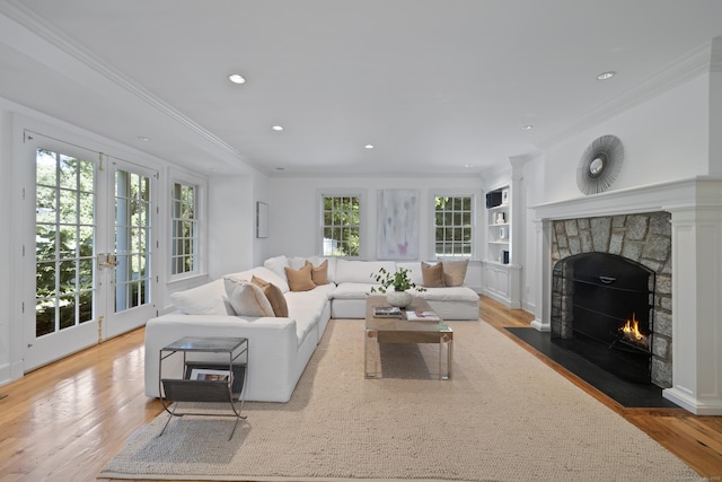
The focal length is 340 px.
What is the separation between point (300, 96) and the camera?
3.18 m

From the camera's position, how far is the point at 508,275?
588cm

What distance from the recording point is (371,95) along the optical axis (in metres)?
3.14

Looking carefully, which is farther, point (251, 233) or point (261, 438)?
point (251, 233)

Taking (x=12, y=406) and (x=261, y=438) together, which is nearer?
(x=261, y=438)

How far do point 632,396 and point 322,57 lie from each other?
11.3 feet

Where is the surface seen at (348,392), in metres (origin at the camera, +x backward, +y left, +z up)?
(-2.64, 0.10, -1.16)

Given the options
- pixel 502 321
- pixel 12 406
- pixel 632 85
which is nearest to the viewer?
pixel 12 406

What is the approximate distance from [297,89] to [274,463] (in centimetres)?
279

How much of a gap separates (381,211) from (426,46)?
474 centimetres

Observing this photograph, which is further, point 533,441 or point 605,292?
point 605,292

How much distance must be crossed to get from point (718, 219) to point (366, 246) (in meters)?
5.29

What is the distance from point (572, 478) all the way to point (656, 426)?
988mm

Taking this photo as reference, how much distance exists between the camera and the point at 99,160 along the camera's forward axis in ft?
12.5

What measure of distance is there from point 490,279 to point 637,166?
13.0 ft

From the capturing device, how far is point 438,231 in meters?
7.10

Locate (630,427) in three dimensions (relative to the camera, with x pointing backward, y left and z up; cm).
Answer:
(-218, -171, -118)

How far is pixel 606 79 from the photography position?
2.82m

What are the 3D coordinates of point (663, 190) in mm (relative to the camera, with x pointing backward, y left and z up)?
(-2553, -2259, 379)

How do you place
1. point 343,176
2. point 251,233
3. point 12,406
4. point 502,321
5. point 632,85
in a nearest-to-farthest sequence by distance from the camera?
point 12,406 < point 632,85 < point 502,321 < point 251,233 < point 343,176

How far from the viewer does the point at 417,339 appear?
9.34ft

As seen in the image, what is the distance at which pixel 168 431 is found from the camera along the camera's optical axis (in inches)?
82.4

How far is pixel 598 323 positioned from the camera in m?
3.59
